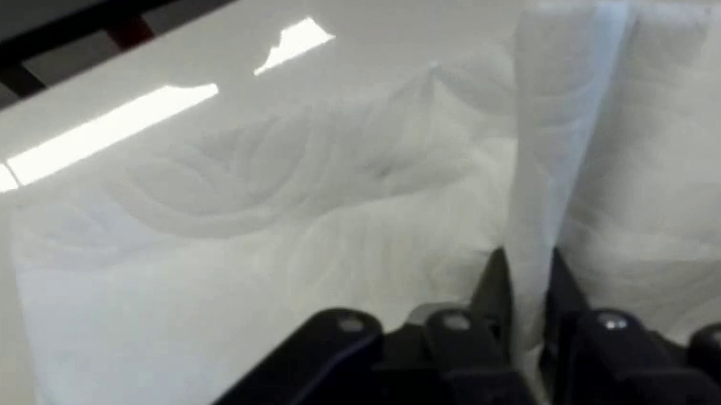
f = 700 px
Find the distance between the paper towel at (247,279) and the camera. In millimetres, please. 173mm
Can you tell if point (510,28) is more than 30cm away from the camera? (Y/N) N
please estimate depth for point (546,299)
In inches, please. 5.8in
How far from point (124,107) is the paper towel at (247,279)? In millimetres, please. 61mm
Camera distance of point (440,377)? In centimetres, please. 10.8cm
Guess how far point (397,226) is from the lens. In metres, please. 0.172m
